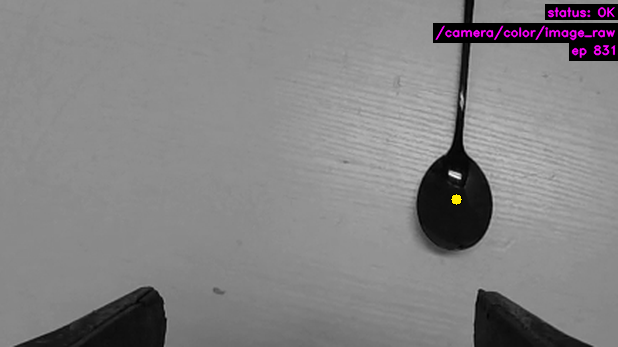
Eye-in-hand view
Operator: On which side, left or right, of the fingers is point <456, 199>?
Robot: right
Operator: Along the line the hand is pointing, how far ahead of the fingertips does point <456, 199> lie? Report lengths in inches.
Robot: 4.7 inches
